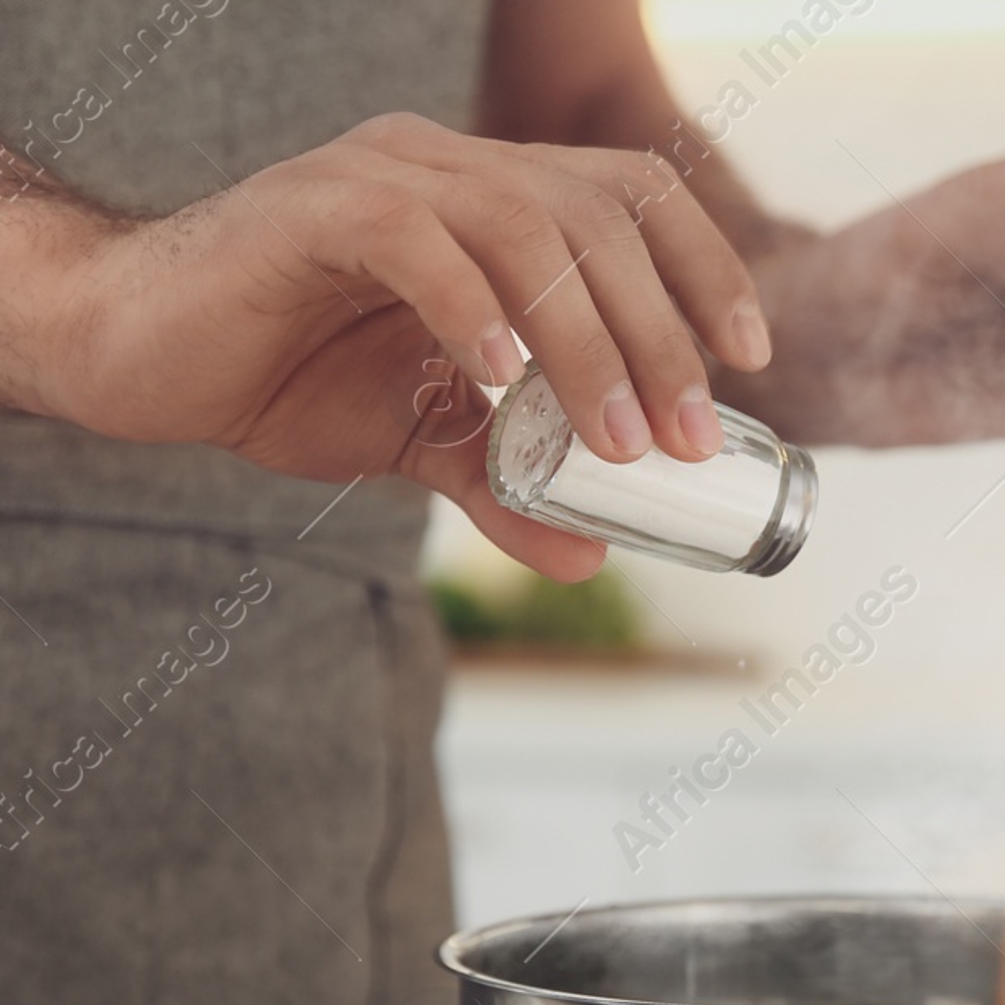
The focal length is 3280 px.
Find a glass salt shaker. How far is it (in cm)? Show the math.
Pixel: (655, 487)
Edges: (487, 449), (808, 519)
Apparent span = √((808 - 487)² + (519 - 449)²) = 329 px
True span ≈ 8.3 cm
Distance from the camera = focal length · true span / apparent span = 3280 · 8.3 / 329 = 82.7 cm
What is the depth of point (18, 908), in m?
1.12
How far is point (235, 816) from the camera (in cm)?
117.0
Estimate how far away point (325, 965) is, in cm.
120.8
